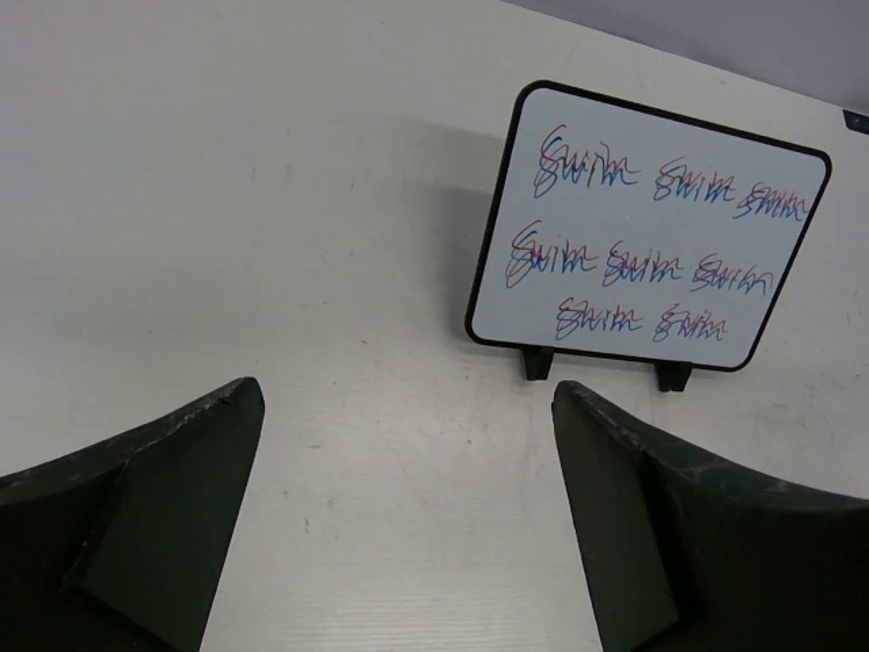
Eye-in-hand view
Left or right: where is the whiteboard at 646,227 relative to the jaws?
right

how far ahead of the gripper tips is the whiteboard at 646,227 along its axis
about 27 cm

